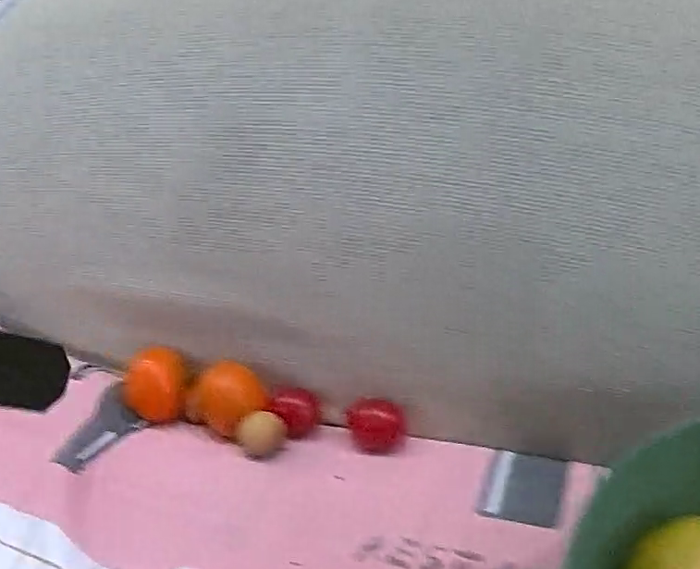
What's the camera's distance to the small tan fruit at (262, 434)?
15.2 inches
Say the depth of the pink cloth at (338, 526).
13.5 inches
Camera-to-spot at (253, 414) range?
15.5 inches
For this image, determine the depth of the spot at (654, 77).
11.8 inches
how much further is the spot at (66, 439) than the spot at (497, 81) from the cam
3.1 inches
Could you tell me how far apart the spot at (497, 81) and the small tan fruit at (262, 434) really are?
9.1 inches
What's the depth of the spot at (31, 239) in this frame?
18.9 inches
